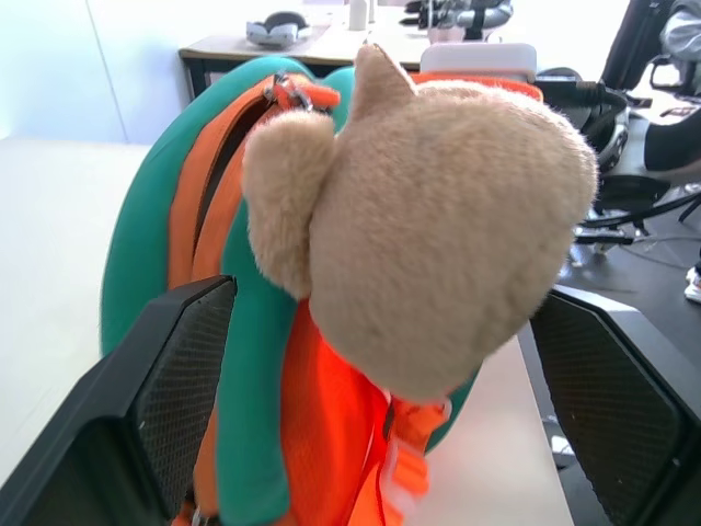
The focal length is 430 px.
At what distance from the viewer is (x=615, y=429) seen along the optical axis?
0.07 metres

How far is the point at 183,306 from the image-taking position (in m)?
0.08

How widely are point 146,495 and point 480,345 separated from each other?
64 millimetres

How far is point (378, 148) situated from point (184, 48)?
3.763 feet

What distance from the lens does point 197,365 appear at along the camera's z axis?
7.9cm

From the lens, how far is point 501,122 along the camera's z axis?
85mm

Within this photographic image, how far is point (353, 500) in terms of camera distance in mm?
224

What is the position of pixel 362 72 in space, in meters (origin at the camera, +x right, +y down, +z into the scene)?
(0.003, -0.043, 0.096)

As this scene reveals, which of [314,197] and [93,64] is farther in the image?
[93,64]

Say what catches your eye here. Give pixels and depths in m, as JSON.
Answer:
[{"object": "plush", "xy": [438, 218], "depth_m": 0.078}]

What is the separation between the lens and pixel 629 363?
0.07m

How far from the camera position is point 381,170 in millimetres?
86

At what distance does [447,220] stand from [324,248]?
0.03 metres

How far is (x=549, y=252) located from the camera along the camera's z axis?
0.08m

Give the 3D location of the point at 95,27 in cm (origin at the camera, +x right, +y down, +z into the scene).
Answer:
(-49.4, -45.9, 82.4)

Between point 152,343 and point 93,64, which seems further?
point 93,64

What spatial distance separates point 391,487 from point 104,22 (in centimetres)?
99.4

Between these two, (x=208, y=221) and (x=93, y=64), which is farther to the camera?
(x=93, y=64)
